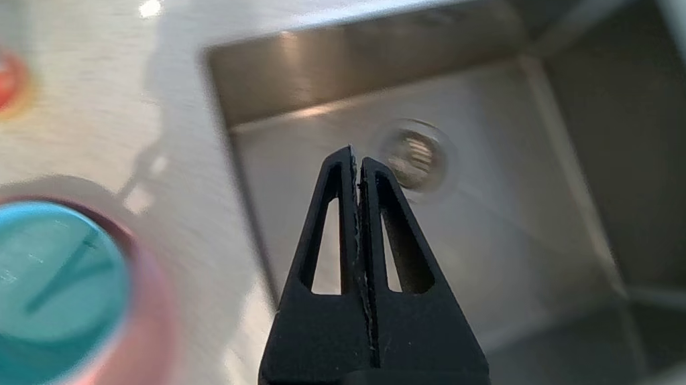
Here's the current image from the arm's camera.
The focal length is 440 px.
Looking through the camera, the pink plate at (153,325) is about 11.9 in away.
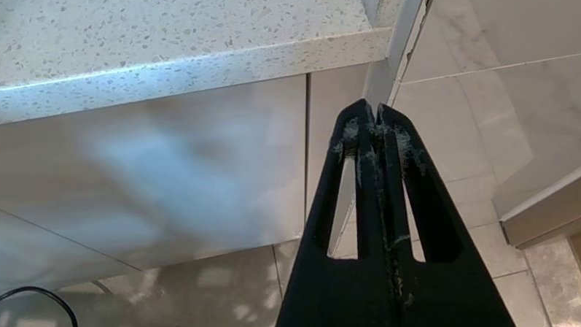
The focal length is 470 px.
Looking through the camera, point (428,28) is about 11.3 in away.
